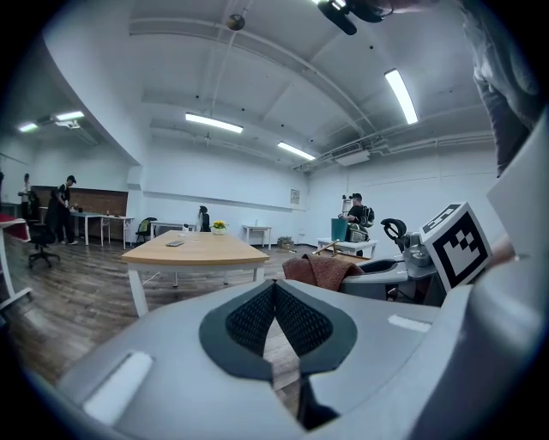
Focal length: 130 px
The depth of the spot at (x=256, y=125) is 8.9 ft.
Out of the spot at (x=337, y=103) and the spot at (x=335, y=172), closest to the camera is the spot at (x=337, y=103).
Measured from the camera, the closer of the spot at (x=297, y=119) and the spot at (x=337, y=139) is the spot at (x=297, y=119).
The depth offset of the spot at (x=292, y=186) relative to the spot at (x=264, y=149) is 3.9 ft.
From the spot at (x=297, y=119) to the spot at (x=256, y=125) it is 3.3 ft.
Between the spot at (x=292, y=186) and the spot at (x=337, y=103), the distance is 10.7 ft.
